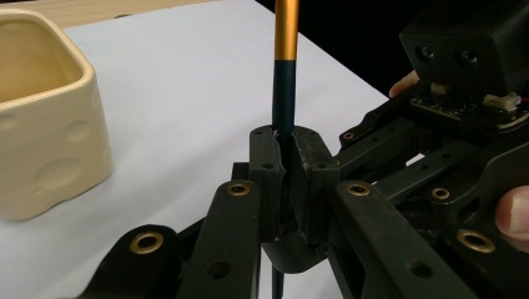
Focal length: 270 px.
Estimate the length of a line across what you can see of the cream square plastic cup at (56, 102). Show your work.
Actual size ≈ 12.3 cm
Edge pixels: (56, 25), (56, 203)
Apparent size = 203 − 25 = 178 px
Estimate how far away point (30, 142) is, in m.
0.15
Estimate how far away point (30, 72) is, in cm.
19.5
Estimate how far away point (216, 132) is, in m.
0.30
